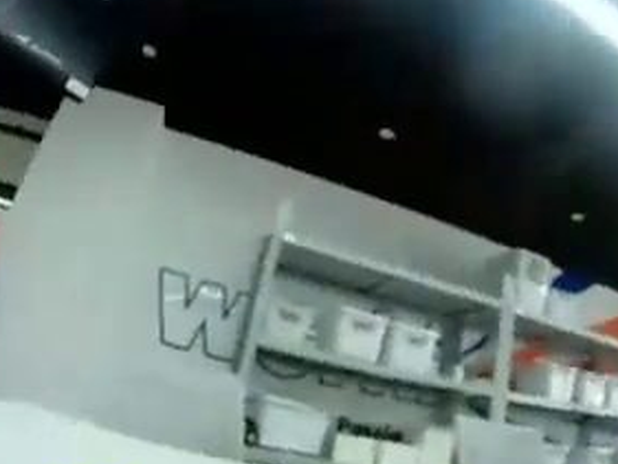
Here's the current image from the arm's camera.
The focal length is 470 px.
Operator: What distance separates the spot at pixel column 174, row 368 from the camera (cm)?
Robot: About 266.3 centimetres
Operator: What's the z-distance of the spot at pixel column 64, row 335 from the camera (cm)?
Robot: About 257.1 centimetres
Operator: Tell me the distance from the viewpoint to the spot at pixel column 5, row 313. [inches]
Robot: About 99.2 inches
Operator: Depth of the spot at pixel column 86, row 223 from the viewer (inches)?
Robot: About 113.7 inches
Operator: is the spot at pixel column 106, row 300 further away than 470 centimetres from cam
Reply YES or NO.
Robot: NO
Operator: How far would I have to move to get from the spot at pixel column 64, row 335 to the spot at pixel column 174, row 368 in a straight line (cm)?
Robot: About 75.1 centimetres
